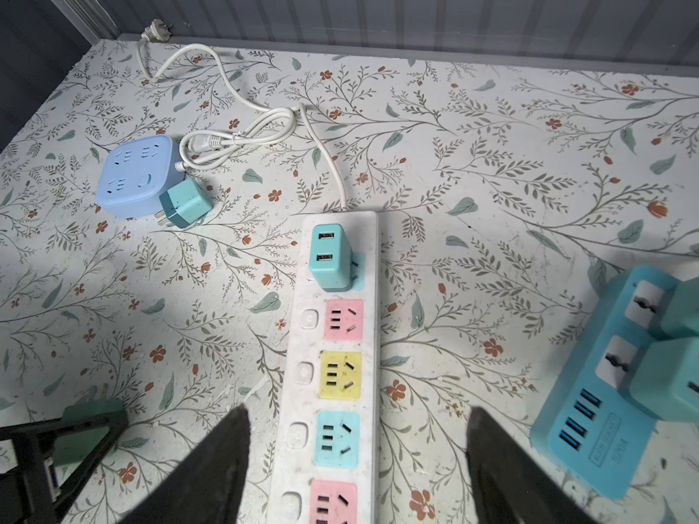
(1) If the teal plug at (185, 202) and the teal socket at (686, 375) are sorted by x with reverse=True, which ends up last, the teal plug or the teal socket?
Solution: the teal plug
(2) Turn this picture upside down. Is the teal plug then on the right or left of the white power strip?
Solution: right
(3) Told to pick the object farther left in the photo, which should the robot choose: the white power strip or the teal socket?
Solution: the white power strip
